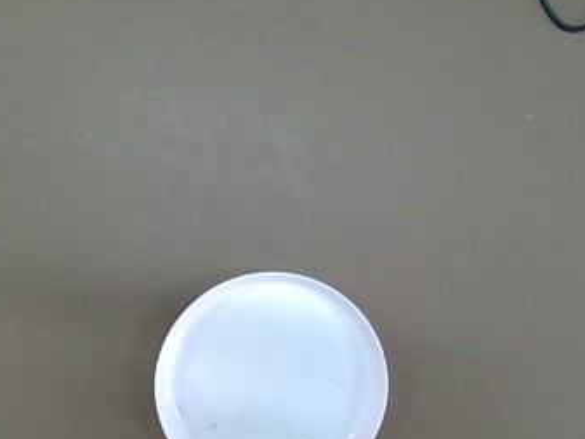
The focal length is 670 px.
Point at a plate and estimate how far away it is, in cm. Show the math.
Location: (271, 377)
Edges: (155, 386), (387, 386)
Apparent size = 387 - 155 = 232 px
Physical size: about 18.5 cm
Depth = focal length * physical size / apparent size = 670 * 18.5 / 232 = 53.4 cm
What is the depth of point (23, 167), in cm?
53.0
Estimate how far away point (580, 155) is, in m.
0.54
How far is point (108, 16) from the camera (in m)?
0.52
